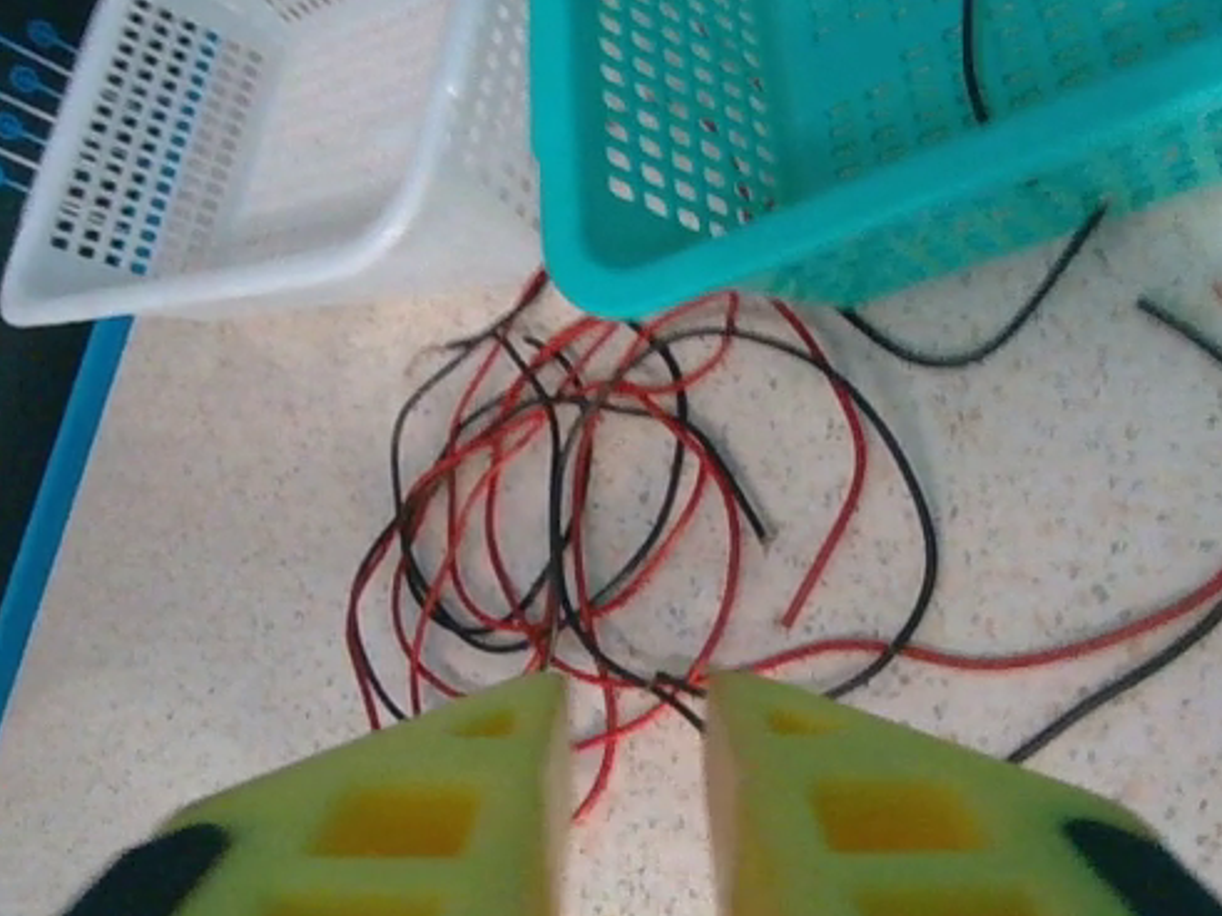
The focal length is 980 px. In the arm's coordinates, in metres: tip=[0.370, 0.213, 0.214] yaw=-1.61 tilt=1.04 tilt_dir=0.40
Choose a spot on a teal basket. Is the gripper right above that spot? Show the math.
Teal basket: at (755, 120)
Where the gripper would land: (1112, 776)
Gap right in the image ≈ -0.068 m
Gap up in the image ≈ 0.214 m
Image right, in the arm's axes = (cos(yaw), sin(yaw)) = (cos(-1.61), sin(-1.61)) = (-0.039, -0.999)
Image up, in the arm's axes = (-sin(yaw), cos(yaw)) = (0.999, -0.039)
Move = gap right × image right + gap up × image up = -0.068 × (-0.039, -0.999) + 0.214 × (0.999, -0.039) = (0.216, 0.060) m
Target = tip + move = (0.370, 0.213) + (0.216, 0.060) = (0.586, 0.273) m
Length of the move = √(0.216² + 0.060²) = 0.224 m
Lined up (within 0.02 m)? 0.224 ≥ 0.02, so no
